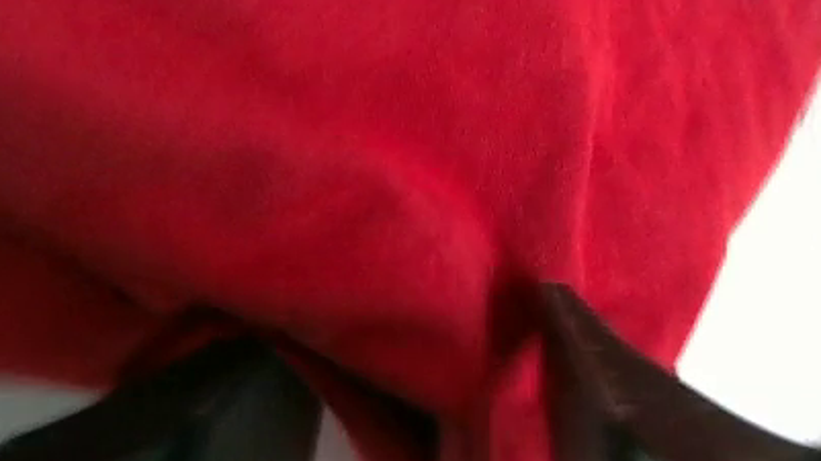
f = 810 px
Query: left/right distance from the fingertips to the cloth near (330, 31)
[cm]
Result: Roughly 1.3 centimeters to the left.
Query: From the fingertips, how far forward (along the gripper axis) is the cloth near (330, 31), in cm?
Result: 1.1 centimeters along the approach axis.
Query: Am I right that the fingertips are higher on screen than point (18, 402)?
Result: Yes.
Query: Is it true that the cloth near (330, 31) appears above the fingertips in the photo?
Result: Yes.
